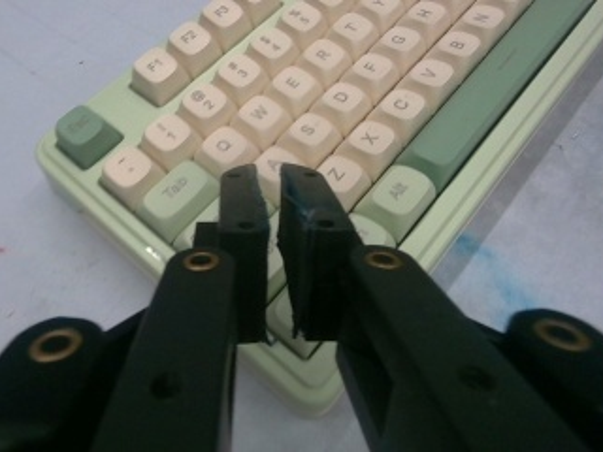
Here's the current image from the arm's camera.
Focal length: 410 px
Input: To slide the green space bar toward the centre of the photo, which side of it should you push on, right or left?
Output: right
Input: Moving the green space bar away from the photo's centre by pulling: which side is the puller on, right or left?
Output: right
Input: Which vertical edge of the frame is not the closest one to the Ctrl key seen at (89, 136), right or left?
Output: right
